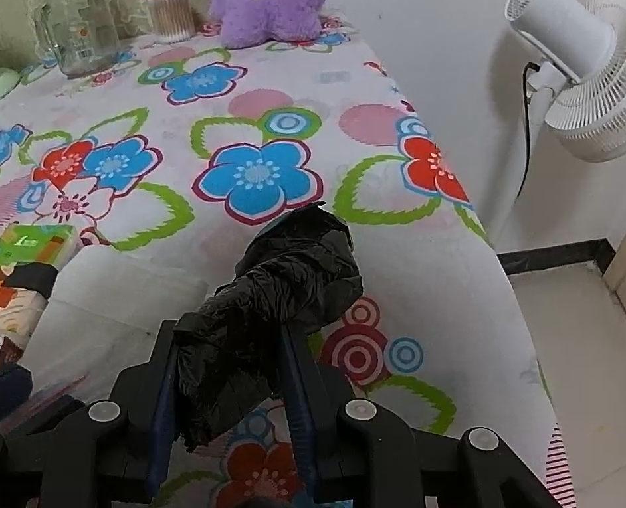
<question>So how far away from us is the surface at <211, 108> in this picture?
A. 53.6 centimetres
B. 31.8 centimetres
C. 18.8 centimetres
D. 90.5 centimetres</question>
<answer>B.</answer>
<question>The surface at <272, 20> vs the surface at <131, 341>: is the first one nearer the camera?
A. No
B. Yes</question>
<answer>A.</answer>
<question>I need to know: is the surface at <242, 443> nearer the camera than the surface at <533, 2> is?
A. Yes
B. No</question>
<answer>A.</answer>
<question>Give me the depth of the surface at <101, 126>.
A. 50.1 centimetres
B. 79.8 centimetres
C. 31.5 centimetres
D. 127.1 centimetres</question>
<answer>C.</answer>
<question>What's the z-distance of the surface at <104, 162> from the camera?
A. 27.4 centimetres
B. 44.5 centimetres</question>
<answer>A.</answer>
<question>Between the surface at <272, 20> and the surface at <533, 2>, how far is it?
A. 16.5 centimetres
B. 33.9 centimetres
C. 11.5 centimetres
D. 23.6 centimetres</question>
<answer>B.</answer>
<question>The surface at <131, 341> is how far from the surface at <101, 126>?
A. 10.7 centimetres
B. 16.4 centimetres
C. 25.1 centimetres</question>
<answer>C.</answer>
